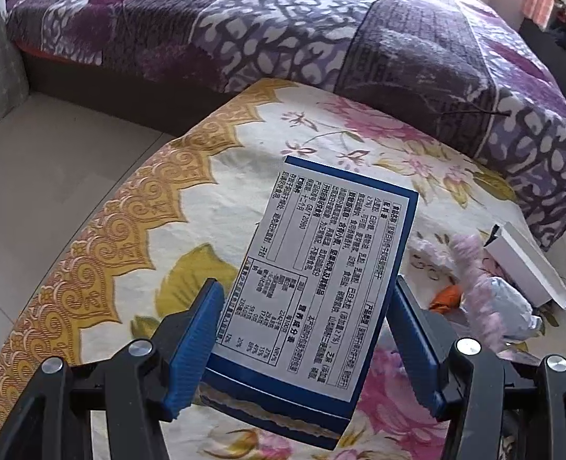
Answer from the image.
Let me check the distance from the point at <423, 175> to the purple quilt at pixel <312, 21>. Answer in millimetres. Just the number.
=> 334
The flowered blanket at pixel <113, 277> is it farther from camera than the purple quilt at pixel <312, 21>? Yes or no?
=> No
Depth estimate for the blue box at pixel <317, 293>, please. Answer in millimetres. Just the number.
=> 110
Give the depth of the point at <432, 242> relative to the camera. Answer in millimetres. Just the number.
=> 334
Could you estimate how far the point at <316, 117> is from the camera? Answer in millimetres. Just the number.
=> 435
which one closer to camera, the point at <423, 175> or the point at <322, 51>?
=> point at <423, 175>
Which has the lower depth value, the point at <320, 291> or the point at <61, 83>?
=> point at <320, 291>
